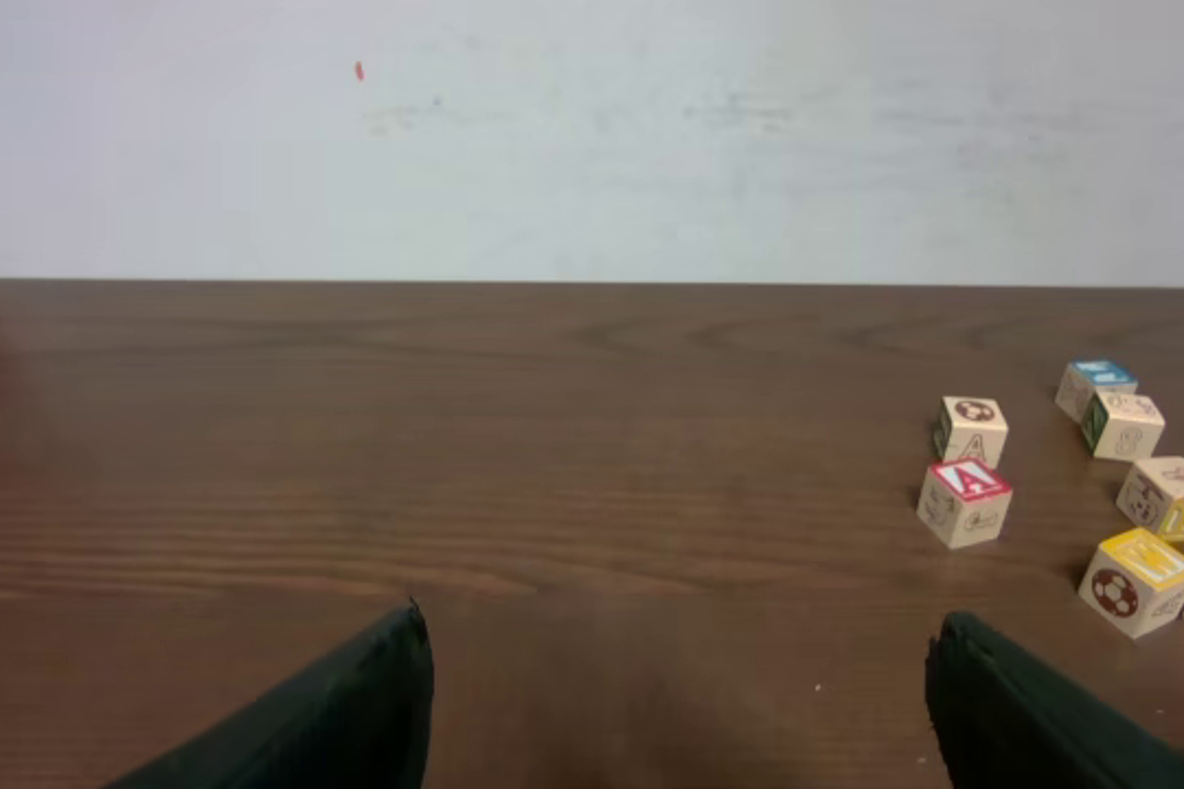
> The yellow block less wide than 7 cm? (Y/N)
Y
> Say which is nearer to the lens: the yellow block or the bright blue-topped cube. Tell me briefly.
Going with the yellow block.
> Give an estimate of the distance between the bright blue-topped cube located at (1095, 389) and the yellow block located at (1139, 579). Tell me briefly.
Approximately 15.6 cm.
